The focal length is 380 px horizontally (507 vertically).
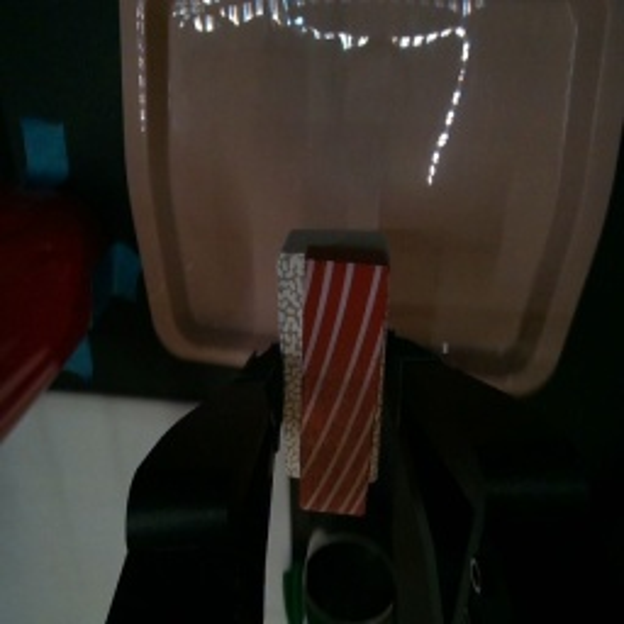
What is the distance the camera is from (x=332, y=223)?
0.683 feet

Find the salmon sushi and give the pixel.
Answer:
(340, 418)

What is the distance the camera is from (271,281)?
21.9cm

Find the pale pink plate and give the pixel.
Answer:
(366, 149)
